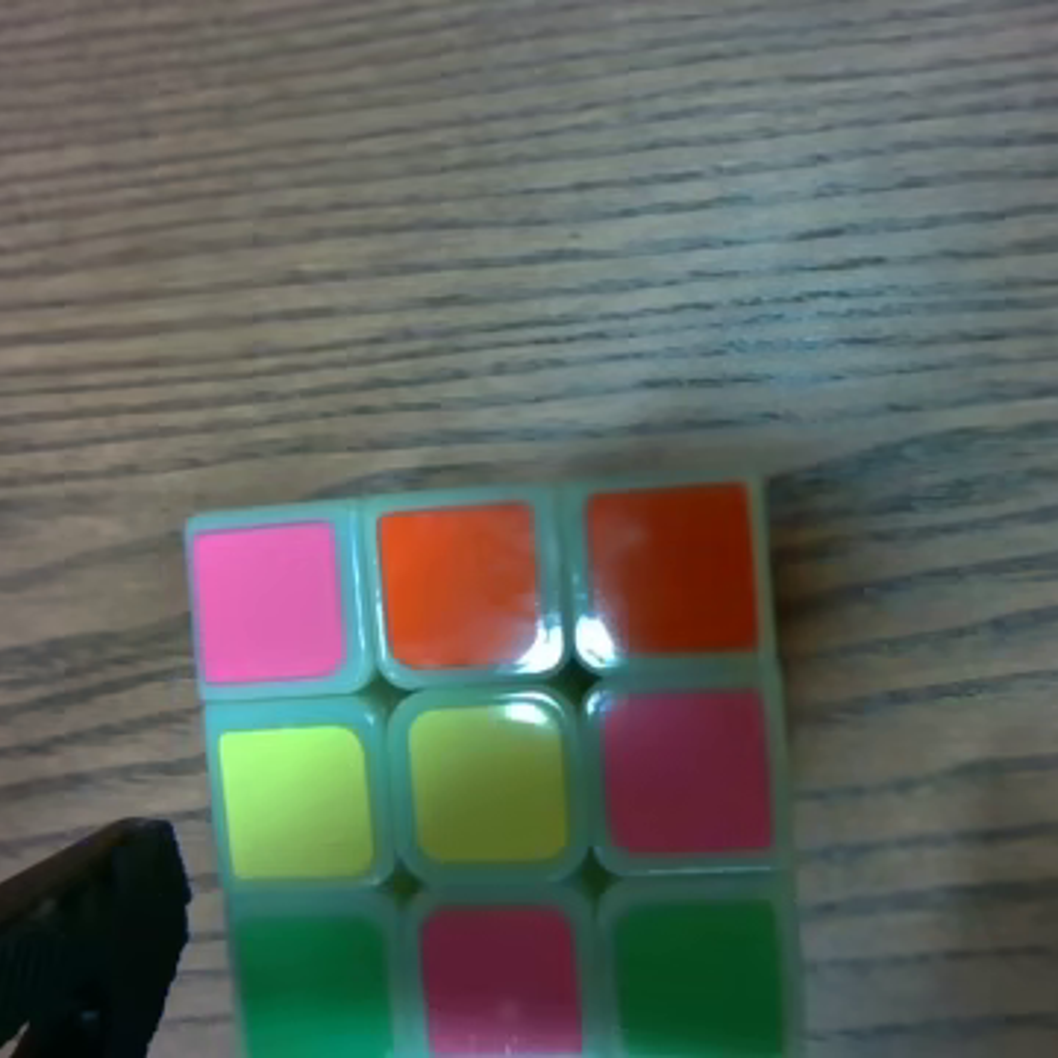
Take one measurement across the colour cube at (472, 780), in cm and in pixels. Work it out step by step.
Physical size ≈ 5.4 cm
Edge pixels: (213, 796), (782, 762)
Apparent size = sqrt((782 - 213)^2 + (796 - 762)^2) = 570 px
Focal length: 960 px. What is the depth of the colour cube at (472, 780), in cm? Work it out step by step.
Depth = focal length * physical size / apparent size = 960 * 5.4 / 570 = 9.1 cm
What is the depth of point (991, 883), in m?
0.137
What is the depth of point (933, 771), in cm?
13.8
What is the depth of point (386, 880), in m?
0.089
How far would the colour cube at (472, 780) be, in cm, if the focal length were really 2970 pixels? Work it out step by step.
Depth = focal length * physical size / apparent size = 2970 * 5.4 / 570 = 28.1 cm
